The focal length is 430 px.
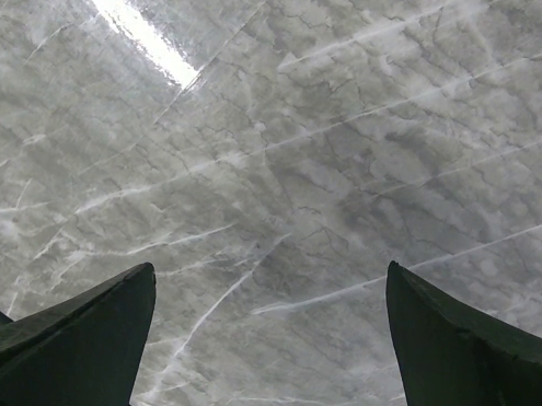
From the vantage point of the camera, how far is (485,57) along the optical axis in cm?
16.3

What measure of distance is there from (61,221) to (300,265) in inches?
4.56

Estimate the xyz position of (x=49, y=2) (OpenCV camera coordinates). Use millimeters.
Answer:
(-85, -77, 170)

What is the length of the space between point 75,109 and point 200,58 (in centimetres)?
5.9

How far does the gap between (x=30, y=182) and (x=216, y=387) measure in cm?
14.5

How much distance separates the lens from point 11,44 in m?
0.18

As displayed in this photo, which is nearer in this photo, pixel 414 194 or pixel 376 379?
pixel 414 194

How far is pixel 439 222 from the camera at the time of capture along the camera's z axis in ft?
0.62

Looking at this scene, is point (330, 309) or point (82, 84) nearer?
point (82, 84)

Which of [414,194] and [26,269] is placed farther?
[26,269]

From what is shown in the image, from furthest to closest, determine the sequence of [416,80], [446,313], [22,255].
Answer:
1. [22,255]
2. [416,80]
3. [446,313]

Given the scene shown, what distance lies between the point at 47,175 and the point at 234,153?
8.8 centimetres

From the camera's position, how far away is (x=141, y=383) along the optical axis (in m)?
0.24

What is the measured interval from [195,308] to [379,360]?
0.10 m

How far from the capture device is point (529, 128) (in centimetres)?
17.1

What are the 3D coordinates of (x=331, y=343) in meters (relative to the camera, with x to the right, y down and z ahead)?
(0.031, 0.073, 0.221)

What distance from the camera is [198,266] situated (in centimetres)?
21.0

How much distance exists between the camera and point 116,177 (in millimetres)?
196

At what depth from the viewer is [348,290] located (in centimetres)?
20.7

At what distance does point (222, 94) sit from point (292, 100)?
2.9 centimetres

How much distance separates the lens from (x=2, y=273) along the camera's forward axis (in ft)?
0.73

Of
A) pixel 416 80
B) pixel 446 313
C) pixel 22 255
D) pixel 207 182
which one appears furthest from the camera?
pixel 22 255

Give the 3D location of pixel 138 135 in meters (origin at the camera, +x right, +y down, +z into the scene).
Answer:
(-0.057, -0.029, 0.187)
